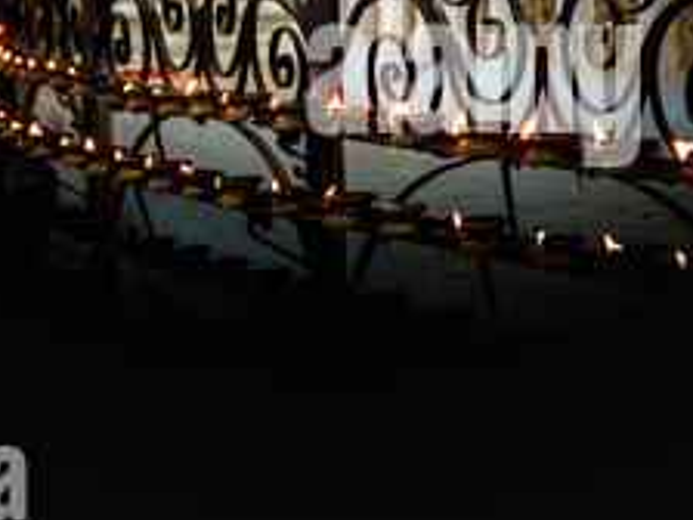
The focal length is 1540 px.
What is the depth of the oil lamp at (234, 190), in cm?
479.7
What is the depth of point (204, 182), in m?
4.992
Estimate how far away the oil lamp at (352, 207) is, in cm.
444.1
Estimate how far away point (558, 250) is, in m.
3.930
